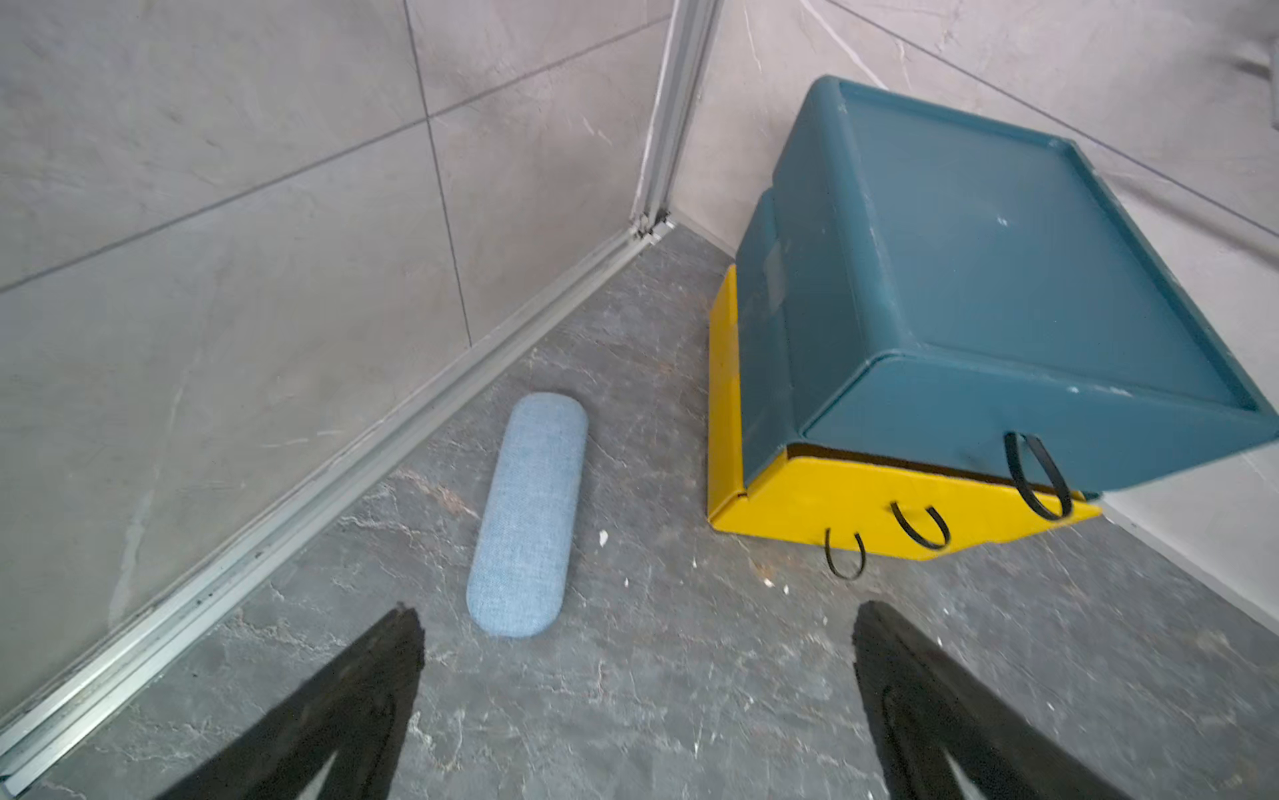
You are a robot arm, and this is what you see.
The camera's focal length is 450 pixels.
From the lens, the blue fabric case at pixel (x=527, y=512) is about 29.9 cm away.
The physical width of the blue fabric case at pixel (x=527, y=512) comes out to 6.1 cm.
